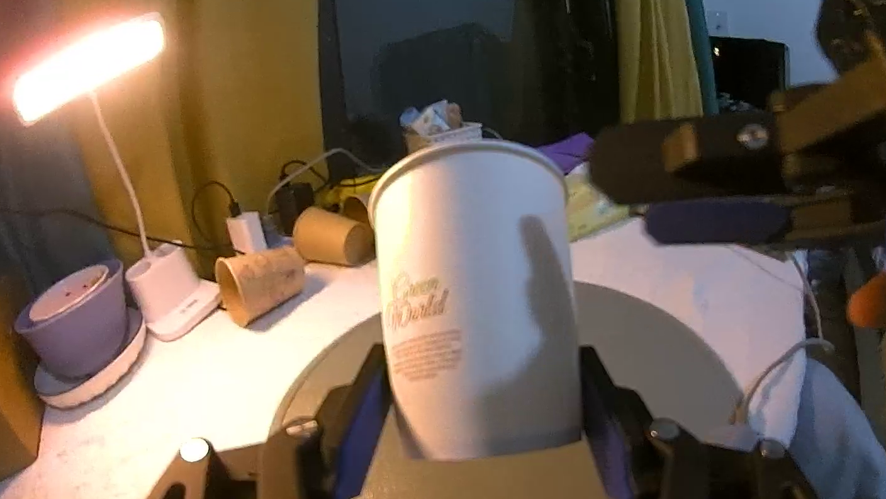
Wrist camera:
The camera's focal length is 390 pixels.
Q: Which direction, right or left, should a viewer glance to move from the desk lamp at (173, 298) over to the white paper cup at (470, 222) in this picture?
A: Right
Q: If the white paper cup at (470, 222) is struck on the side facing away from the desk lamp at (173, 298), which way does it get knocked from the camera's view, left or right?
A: Left
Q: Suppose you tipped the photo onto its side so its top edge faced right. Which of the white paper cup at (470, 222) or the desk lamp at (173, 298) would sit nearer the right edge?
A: The white paper cup
